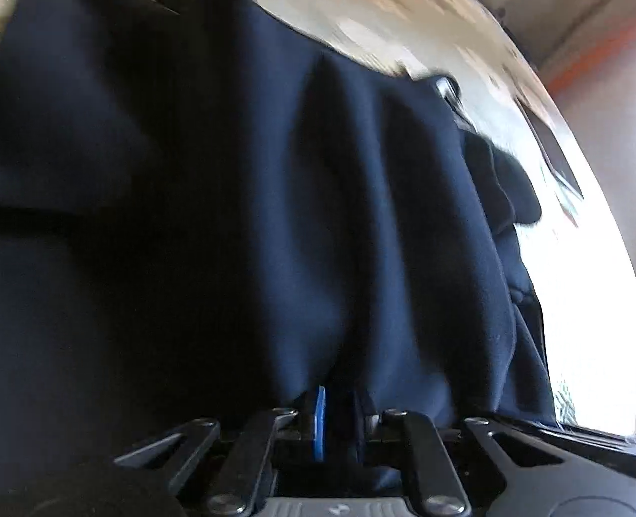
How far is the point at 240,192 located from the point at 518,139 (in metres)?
0.63

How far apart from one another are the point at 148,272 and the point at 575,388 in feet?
1.52

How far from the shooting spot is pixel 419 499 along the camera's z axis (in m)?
0.06

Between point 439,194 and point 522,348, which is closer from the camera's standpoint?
point 439,194

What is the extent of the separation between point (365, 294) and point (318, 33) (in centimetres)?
35.3

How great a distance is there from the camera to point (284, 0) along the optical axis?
1.242ft

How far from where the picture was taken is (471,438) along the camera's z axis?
79 mm

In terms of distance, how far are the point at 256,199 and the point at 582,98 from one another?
2.21 m

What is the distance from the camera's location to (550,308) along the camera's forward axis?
1.268ft

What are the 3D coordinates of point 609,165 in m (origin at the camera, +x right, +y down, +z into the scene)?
(1.480, -0.545, 1.467)

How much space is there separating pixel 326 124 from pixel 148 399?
15.0 cm

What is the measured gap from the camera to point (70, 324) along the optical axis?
0.14m

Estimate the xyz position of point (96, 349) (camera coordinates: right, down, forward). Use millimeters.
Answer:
(-99, 37, 142)

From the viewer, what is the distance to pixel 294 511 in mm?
55

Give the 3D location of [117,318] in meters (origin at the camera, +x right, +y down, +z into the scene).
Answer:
(-0.092, 0.025, 0.153)

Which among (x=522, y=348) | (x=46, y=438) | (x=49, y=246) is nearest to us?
(x=46, y=438)

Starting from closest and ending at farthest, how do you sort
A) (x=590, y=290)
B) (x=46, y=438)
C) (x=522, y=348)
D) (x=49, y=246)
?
(x=46, y=438)
(x=49, y=246)
(x=522, y=348)
(x=590, y=290)

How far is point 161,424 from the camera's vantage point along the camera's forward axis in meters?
0.14

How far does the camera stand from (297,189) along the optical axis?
159 mm

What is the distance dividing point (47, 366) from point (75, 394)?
0.02 meters

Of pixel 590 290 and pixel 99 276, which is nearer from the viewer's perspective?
pixel 99 276

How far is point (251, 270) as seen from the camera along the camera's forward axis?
13.9 centimetres

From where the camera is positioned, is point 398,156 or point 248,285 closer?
point 248,285
